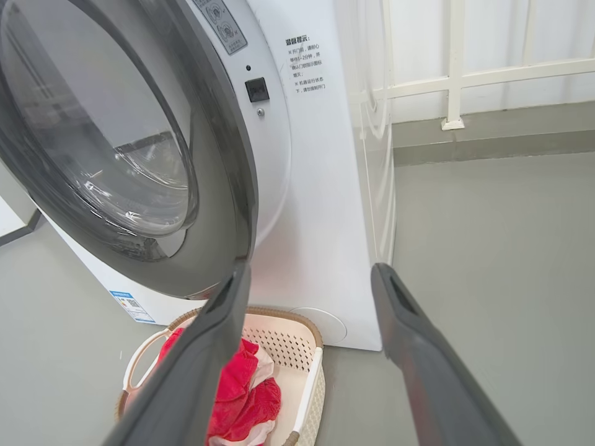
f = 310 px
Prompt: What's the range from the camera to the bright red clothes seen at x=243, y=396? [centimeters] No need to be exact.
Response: ~45 centimeters

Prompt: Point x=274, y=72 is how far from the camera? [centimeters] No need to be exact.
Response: ~32 centimeters

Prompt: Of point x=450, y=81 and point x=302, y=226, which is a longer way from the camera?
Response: point x=450, y=81

